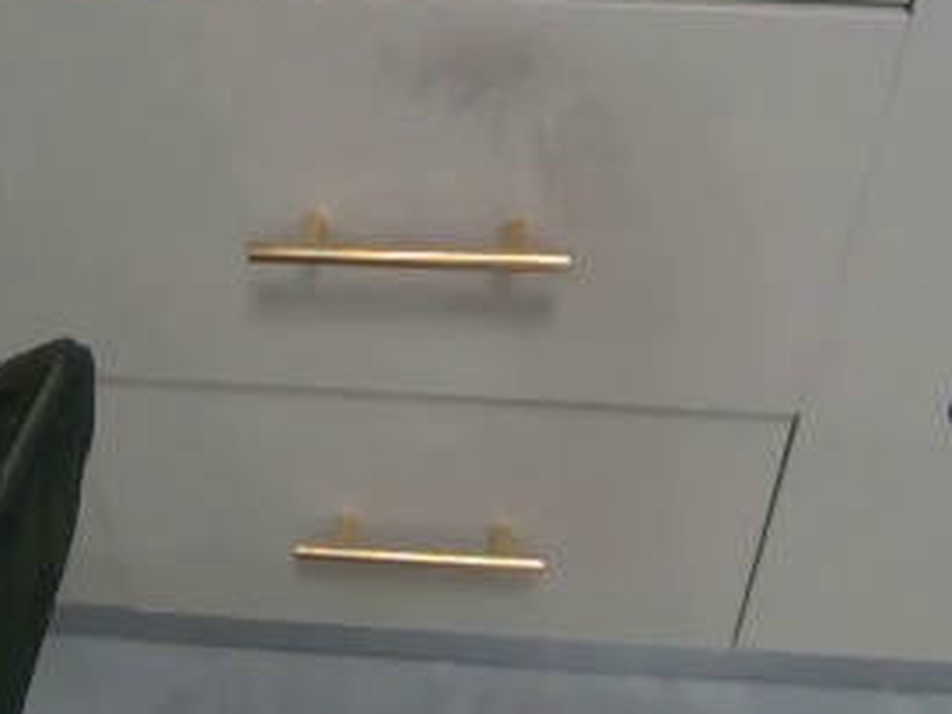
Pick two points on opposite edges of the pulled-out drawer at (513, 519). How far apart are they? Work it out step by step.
Actual size ~ 37.7 cm
Opposite edges: (107, 497), (761, 534)
Apparent size = sqrt((761 - 107)**2 + (534 - 497)**2) = 655 px
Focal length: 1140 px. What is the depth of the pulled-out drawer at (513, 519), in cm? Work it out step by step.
Depth = focal length * actual size / apparent size = 1140 * 37.7 / 655 = 65.6 cm
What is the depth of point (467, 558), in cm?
64.2
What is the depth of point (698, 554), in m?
0.647
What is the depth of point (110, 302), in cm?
56.5
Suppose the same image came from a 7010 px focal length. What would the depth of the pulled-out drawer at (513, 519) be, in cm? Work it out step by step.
Depth = focal length * actual size / apparent size = 7010 * 37.7 / 655 = 403.5 cm
